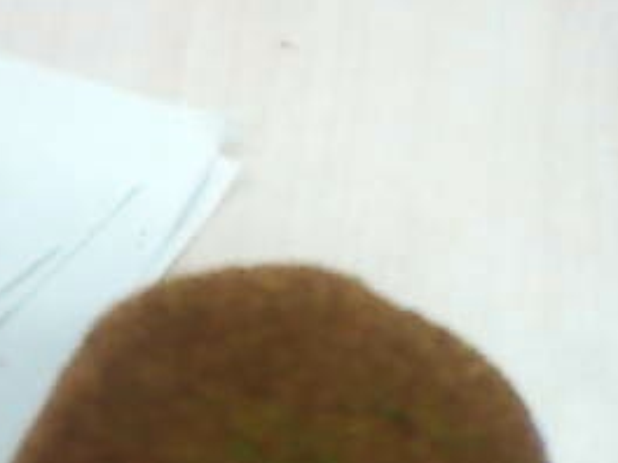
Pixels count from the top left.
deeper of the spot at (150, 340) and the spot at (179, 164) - The spot at (179, 164).
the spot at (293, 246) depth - 166mm.
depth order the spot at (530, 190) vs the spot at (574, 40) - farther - The spot at (574, 40).
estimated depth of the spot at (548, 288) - 164mm.
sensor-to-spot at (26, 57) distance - 191mm.
